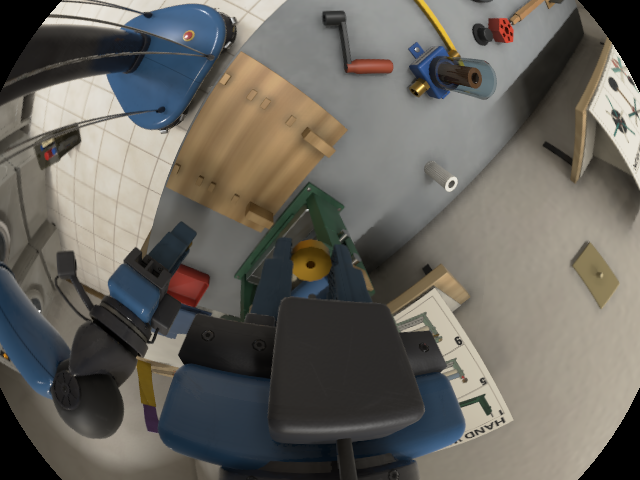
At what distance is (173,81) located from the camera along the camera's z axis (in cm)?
50.8

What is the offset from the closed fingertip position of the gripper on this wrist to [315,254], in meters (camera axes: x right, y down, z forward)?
(0.004, -0.003, -0.014)

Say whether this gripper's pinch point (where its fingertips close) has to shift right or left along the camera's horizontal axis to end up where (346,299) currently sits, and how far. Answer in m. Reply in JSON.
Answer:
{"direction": "right", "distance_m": 0.020}

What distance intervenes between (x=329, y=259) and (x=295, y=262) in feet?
0.078

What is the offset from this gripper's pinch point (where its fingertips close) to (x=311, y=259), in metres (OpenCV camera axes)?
(0.001, 0.001, -0.012)

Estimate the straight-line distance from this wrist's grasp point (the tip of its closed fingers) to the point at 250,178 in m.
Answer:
0.231

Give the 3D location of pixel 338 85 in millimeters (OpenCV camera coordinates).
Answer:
(27, -229, 256)

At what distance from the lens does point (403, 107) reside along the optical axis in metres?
0.292

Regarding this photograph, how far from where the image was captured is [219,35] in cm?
44.5

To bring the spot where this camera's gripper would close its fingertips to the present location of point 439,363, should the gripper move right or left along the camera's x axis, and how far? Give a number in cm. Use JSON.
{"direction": "right", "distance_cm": 5.2}

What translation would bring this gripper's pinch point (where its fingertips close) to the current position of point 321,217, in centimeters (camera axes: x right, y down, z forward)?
(0.9, -4.5, 15.2)

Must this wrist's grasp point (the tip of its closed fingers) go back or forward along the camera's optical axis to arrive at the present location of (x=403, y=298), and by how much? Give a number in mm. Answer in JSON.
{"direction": "forward", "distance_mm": 119}

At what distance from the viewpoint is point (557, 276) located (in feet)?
0.699

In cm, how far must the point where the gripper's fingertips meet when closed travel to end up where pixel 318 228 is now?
15.0

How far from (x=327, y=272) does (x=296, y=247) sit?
0.094 ft

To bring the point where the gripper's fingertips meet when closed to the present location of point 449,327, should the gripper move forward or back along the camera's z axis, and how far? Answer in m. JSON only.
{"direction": "forward", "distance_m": 0.075}

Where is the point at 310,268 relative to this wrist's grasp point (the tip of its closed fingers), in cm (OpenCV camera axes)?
(0.0, 0.8, -0.8)

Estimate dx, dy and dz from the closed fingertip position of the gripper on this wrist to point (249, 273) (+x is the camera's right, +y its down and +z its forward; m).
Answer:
(-0.148, 0.061, 0.288)

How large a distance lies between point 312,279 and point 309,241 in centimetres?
2.9

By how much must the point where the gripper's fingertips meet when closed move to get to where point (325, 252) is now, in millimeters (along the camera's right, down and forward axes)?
(11, -4, -14)
